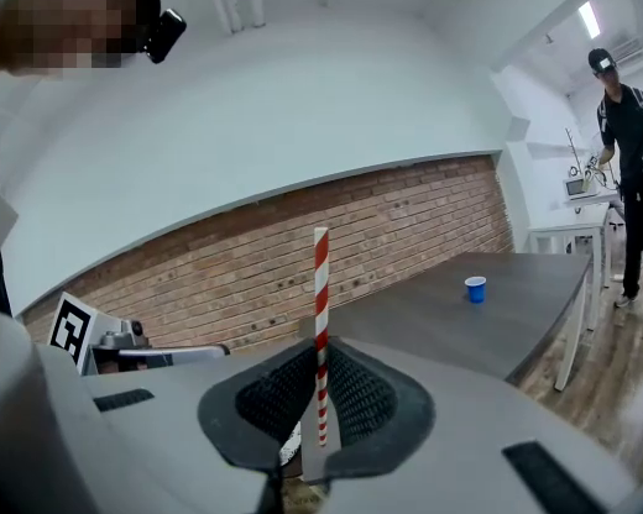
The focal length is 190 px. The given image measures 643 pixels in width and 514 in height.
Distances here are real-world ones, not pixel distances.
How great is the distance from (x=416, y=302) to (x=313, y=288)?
542 millimetres

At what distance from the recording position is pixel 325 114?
88.9 centimetres

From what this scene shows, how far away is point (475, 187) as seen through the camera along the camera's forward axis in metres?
1.21

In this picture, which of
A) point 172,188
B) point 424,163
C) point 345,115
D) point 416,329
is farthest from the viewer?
point 424,163

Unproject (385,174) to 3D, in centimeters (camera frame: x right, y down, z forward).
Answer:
(40.6, -51.8, 108.8)

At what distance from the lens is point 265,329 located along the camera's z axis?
1.03 meters

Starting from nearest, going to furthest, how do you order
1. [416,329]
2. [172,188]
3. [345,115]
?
[416,329] → [172,188] → [345,115]

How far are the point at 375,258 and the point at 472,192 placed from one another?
103.4cm

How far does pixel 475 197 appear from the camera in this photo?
1.21 meters

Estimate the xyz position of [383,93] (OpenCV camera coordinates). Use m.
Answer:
(0.410, -1.055, 0.931)

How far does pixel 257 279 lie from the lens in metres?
1.01

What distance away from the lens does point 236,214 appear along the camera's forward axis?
0.98m

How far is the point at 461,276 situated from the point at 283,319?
3.285 feet

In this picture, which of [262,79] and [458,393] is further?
[262,79]

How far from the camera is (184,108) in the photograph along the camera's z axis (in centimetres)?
76.6

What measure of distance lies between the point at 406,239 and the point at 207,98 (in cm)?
150.5

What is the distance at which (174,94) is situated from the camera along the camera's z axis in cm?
74.3

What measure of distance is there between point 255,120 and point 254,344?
49.94 inches

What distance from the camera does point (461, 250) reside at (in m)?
1.20

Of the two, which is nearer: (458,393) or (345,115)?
(458,393)

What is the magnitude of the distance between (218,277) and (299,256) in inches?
19.01

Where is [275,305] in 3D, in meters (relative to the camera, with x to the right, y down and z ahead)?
(-0.261, 0.278, 1.031)

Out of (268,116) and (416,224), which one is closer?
(268,116)
